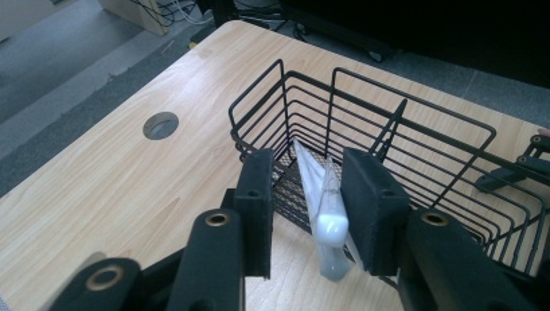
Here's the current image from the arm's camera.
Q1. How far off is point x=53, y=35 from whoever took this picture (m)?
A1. The range from the camera to point x=53, y=35 is 1.670 m.

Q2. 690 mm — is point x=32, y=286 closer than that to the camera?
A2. Yes

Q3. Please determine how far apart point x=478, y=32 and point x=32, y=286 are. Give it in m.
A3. A straight line from point x=478, y=32 to point x=32, y=286 would be 1.334 m long.

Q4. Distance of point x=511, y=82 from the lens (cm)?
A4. Point x=511, y=82 sits 118.7 cm from the camera.

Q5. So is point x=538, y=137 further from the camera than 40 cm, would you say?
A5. No

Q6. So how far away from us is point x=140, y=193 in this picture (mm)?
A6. Point x=140, y=193 has a depth from the camera of 345 mm.

